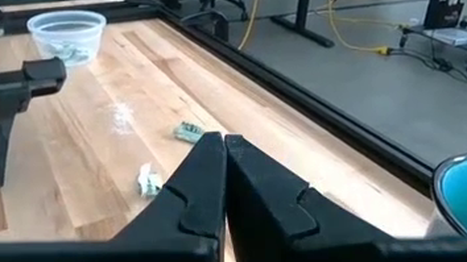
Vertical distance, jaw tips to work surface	17.6 centimetres
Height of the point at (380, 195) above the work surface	0.0 centimetres
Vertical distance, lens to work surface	23.8 centimetres
